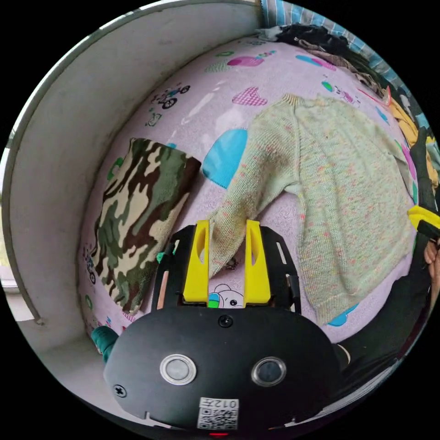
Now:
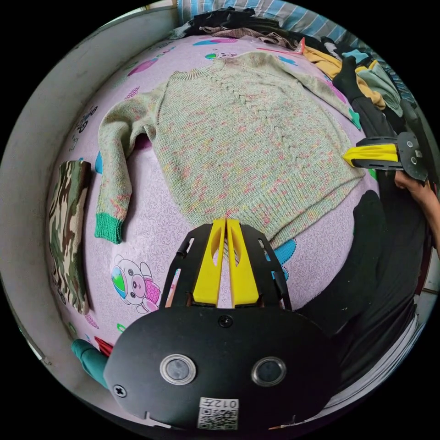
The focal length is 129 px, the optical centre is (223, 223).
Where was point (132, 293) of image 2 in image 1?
hidden
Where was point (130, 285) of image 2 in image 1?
hidden
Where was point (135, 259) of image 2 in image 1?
hidden
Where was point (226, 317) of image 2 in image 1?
on the gripper
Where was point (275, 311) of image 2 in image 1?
on the gripper
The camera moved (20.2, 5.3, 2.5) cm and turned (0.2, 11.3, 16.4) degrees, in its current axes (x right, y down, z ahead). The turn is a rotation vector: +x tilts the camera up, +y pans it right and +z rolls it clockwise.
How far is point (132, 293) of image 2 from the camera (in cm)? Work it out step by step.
Match in image 1: hidden, so can't triangulate
Depth ~ 20.1 cm
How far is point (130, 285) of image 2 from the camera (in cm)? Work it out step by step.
Match in image 1: hidden, so can't triangulate
Depth ~ 20.1 cm
